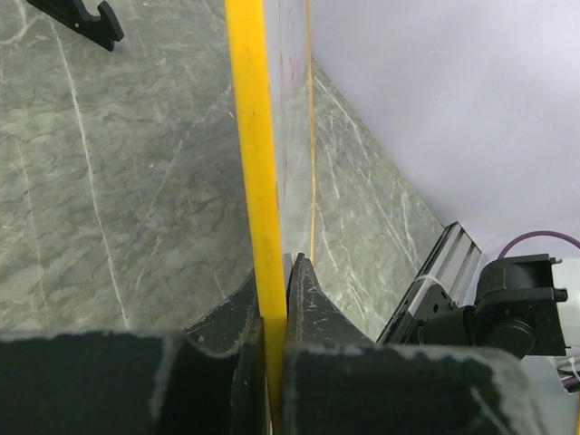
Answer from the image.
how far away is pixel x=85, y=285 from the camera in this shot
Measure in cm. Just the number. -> 25.0
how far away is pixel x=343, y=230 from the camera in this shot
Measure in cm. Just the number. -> 44.4
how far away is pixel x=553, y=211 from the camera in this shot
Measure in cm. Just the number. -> 56.7
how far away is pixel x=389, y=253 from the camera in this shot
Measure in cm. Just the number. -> 48.0
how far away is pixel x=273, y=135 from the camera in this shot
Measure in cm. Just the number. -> 7.3
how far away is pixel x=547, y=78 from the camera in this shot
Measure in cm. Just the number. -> 50.7
